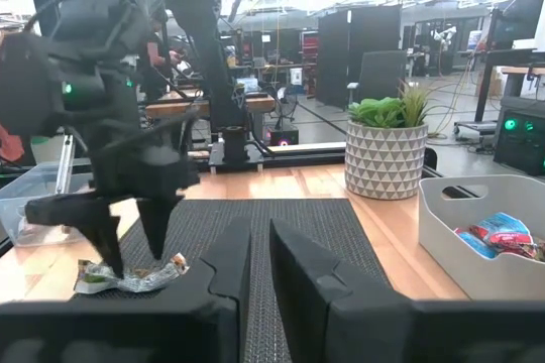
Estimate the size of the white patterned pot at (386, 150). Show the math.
Physical size ≈ 12.0 cm
Edge pixels: (383, 199), (387, 129)
Size in the image = √((387 - 383)² + (199 - 129)²) = 70 px
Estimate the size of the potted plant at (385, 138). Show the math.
Physical size ≈ 17.4 cm
Edge pixels: (376, 198), (392, 98)
Size in the image = √((392 - 376)² + (198 - 98)²) = 101 px
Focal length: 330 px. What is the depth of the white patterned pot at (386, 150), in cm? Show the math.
Distance = focal length × physical size / size in the image = 330 × 12.0 / 70 = 56.6 cm
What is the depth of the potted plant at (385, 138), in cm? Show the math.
Distance = focal length × physical size / size in the image = 330 × 17.4 / 101 = 56.9 cm
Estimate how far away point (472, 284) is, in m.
0.325
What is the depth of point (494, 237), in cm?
34.7
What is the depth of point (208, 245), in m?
0.464
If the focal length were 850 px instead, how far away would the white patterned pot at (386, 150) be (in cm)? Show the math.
Distance = focal length × physical size / size in the image = 850 × 12.0 / 70 = 145.7 cm
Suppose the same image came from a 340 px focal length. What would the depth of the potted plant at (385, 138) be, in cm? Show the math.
Distance = focal length × physical size / size in the image = 340 × 17.4 / 101 = 58.6 cm
